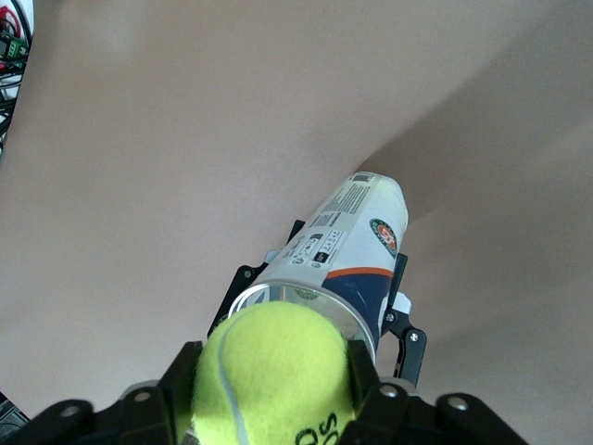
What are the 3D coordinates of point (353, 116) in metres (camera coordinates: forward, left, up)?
(0.306, -0.047, 0.092)

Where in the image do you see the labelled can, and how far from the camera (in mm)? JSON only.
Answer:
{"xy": [358, 247], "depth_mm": 168}

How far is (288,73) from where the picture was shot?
0.308 metres

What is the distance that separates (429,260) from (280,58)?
0.225 metres

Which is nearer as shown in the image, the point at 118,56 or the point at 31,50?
the point at 118,56

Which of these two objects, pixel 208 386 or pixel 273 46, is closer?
pixel 208 386

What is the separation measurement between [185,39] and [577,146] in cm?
33.3

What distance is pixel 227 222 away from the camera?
384 millimetres

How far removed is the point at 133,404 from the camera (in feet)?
0.342

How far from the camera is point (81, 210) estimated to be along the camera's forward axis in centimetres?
45.5

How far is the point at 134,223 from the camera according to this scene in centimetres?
43.0

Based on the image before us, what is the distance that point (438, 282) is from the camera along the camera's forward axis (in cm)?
34.0

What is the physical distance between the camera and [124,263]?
468 millimetres

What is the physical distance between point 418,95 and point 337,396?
0.243 m

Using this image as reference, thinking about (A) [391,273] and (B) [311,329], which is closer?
(B) [311,329]

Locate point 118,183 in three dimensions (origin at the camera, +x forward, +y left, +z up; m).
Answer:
(0.414, 0.209, 0.047)

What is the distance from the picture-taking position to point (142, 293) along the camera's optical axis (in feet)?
1.577

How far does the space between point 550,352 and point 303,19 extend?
37.3 cm
